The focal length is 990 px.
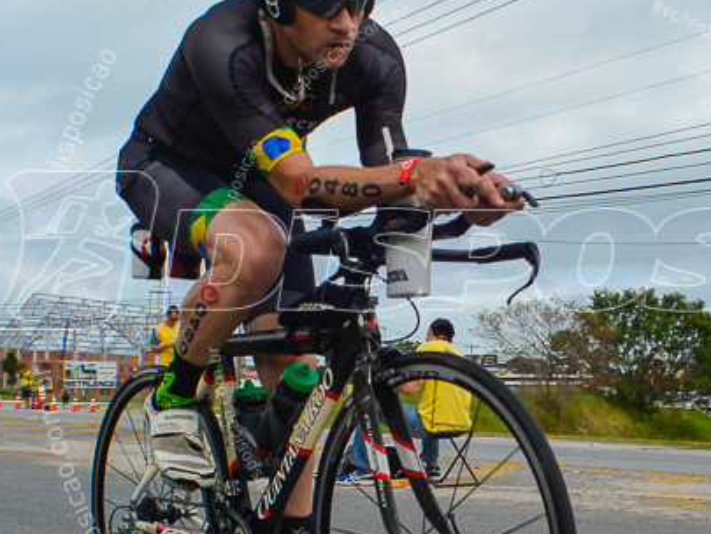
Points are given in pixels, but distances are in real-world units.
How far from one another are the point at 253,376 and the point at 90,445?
436 inches

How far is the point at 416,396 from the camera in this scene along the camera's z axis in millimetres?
2322

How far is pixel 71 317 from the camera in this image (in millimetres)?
4240

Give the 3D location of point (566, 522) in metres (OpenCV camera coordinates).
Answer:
(0.41, 0.50, 1.89)

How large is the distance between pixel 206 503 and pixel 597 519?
10.9ft

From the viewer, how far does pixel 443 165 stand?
2029 mm

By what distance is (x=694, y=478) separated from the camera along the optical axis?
7969 millimetres

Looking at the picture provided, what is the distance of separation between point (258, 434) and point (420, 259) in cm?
77

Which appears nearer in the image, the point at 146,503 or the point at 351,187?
the point at 351,187

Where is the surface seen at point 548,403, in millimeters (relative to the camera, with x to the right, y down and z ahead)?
(5131, 3626, 25930)

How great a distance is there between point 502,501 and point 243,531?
0.91m

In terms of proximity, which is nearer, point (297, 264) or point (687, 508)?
point (297, 264)

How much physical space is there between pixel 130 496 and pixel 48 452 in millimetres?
9601

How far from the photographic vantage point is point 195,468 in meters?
2.91

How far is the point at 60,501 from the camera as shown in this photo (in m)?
6.97

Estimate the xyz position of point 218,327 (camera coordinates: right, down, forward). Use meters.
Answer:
(-0.35, 0.17, 2.77)

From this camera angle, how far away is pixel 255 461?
8.93 ft

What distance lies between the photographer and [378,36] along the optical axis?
2894mm

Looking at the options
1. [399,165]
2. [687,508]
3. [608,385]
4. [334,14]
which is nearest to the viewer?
[399,165]

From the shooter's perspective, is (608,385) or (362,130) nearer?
(362,130)

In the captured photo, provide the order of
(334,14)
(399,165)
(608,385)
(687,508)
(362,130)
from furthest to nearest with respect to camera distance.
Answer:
1. (608,385)
2. (687,508)
3. (362,130)
4. (334,14)
5. (399,165)

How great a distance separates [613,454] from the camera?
14.5 metres

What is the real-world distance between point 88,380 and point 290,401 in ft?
23.4
